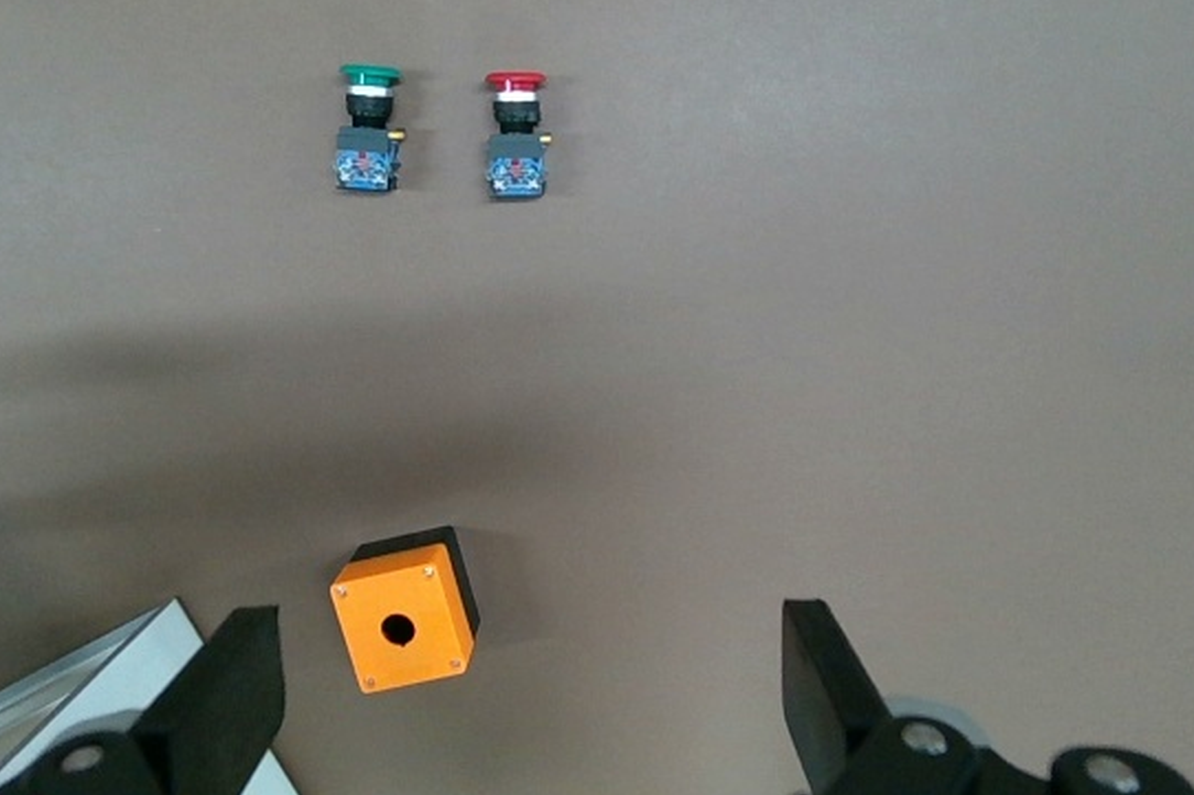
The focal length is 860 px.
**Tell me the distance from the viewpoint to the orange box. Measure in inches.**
21.5 inches

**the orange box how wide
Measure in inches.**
3.4 inches

